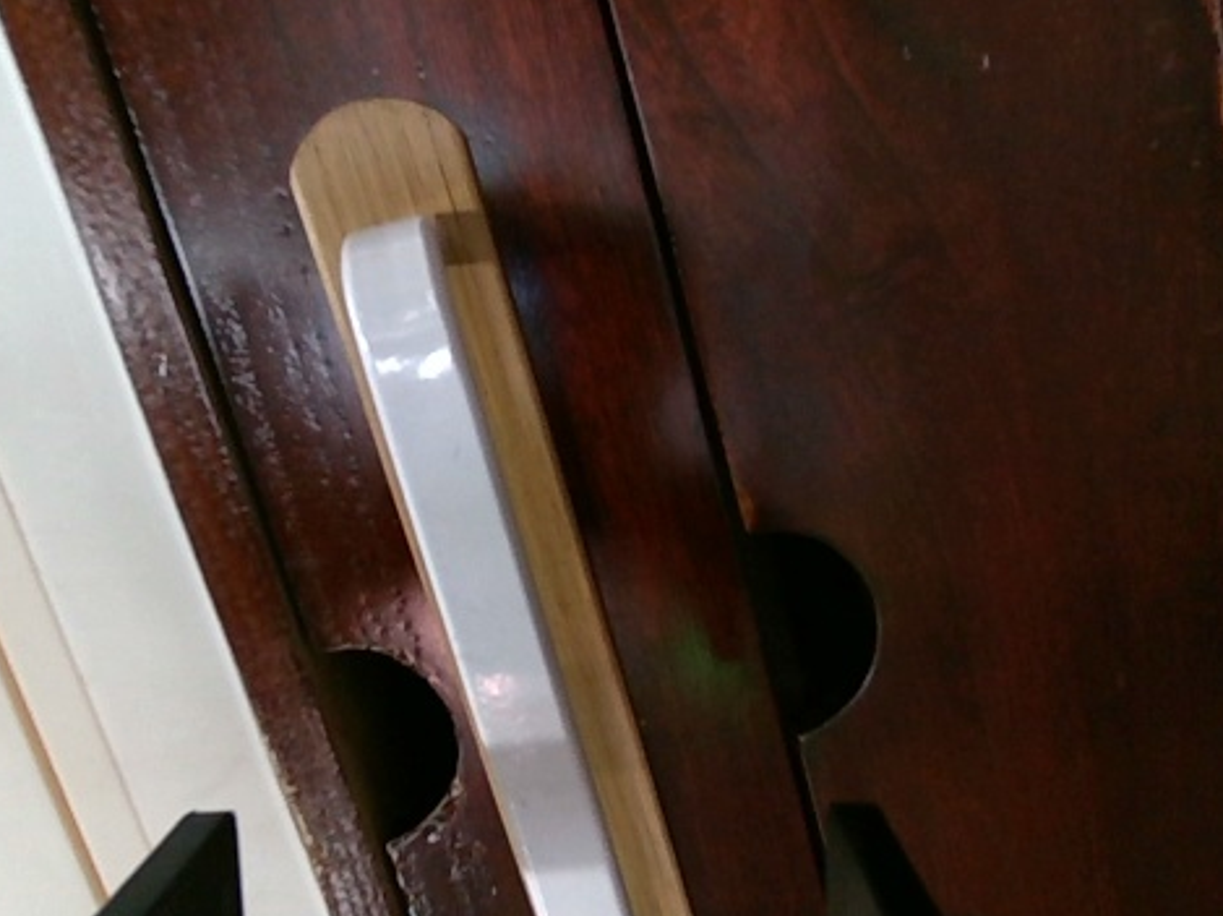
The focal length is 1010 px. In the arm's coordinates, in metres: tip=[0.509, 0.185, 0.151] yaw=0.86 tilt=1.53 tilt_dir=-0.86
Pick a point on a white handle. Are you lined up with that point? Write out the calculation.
White handle: pixel (426, 403)
Going straight down, the gripper lands at: (524, 774)
Gap right in the image ~ -0.060 m
Gap up in the image ~ 0.019 m
Image right, in the arm's axes = (cos(yaw), sin(yaw)) = (cos(0.86), sin(0.86)) = (0.652, 0.758)
Image up, in the arm's axes = (-sin(yaw), cos(yaw)) = (-0.758, 0.652)
Move = gap right * image right + gap up * image up = -0.060 * (0.652, 0.758) + 0.019 * (-0.758, 0.652) = (-0.054, -0.033) m
Target = tip + move = (0.509, 0.185) + (-0.054, -0.033) = (0.455, 0.152) m
Length of the move = sqrt((-0.054)**2 + (-0.033)**2) = 0.063 m
Lined up (within 0.02 m)? 0.063 >= 0.02, so no
